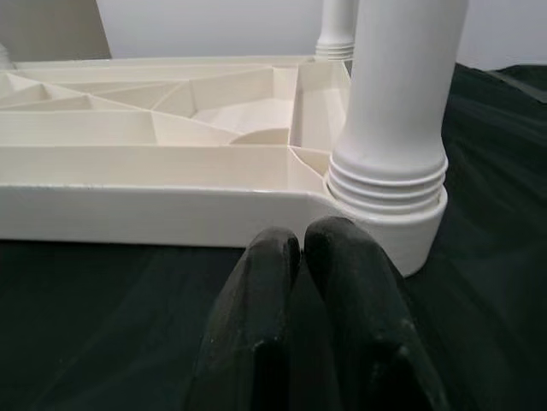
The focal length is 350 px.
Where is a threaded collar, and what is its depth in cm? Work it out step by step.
Location: (389, 180)
Endpoints: (327, 179), (442, 188)
Apparent size = √((442 − 327)² + (188 − 179)²) = 115 px
True size ≈ 4.0 cm
Depth = focal length × true size / apparent size = 350 × 4.0 / 115 = 12.2 cm
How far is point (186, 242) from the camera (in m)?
0.15
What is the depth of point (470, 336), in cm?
11.6
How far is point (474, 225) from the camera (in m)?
0.17
